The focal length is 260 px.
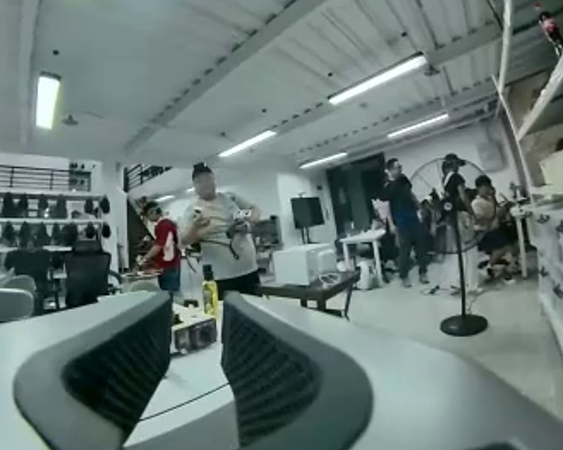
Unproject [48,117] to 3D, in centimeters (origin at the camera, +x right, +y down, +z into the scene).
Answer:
(-255.9, -112.2, 192.7)

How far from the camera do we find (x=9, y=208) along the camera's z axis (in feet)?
7.503

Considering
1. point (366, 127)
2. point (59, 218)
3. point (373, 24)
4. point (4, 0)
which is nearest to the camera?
point (4, 0)

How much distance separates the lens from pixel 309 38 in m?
2.370

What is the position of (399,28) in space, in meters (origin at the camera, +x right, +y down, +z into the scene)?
(1.481, -2.077, 2.415)

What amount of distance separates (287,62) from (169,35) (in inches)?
57.50

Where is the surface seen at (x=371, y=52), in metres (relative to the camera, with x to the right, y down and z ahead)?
(1.247, -2.042, 2.825)

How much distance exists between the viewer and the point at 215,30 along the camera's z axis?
1.927 metres

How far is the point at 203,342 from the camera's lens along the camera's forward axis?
28.05 inches

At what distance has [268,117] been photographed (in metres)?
4.205

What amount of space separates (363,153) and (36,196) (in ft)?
18.825

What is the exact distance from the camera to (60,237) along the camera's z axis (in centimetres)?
284.9

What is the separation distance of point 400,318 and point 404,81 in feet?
10.599

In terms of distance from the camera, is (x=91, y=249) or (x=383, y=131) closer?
(x=91, y=249)

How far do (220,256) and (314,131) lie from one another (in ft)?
12.406

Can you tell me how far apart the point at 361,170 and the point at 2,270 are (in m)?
6.106

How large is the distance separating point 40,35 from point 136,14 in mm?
954

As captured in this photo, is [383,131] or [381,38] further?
[383,131]

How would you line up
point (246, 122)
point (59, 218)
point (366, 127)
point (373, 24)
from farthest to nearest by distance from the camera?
point (366, 127), point (246, 122), point (59, 218), point (373, 24)

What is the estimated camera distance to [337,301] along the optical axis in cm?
378.5

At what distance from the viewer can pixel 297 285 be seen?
2.022 m

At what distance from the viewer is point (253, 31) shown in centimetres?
207.7

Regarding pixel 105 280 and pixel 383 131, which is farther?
pixel 383 131
